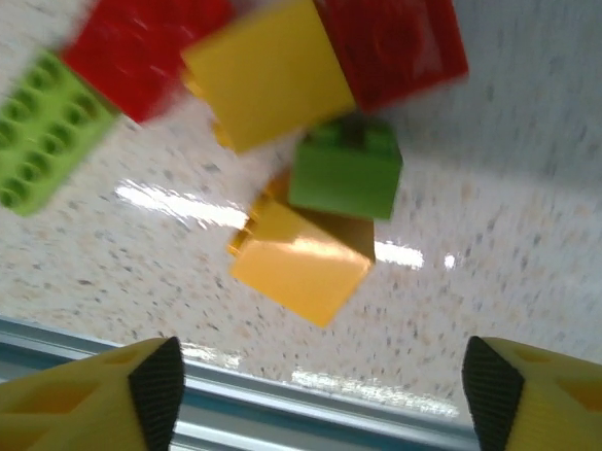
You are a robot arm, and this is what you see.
In the wrist cam, what up/down offset separates the end effector's pointing axis from the yellow block at pixel (269, 75)? No need to be exact.
2 in up.
How long is a straight line from the fingertips to the red lego at pixel (158, 5)? No need to be exact.
Roughly 4 in.
Robot self-check: advance 4 in in gripper direction; still short of the yellow block at pixel (269, 75)? Return a boolean.
False
I'm aiming for the yellow block at pixel (269, 75): left or right from here?
Left.
